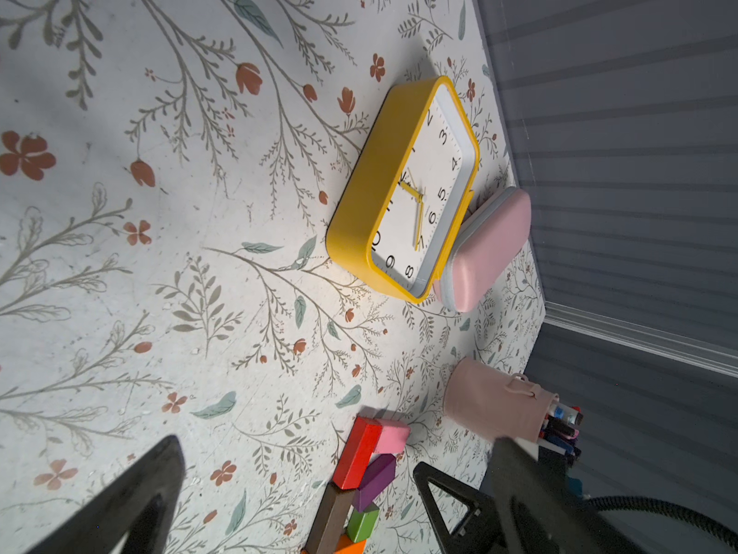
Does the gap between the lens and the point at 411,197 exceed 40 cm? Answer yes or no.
No.
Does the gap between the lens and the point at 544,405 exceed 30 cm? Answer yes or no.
Yes.
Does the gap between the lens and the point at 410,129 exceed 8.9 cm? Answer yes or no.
Yes.
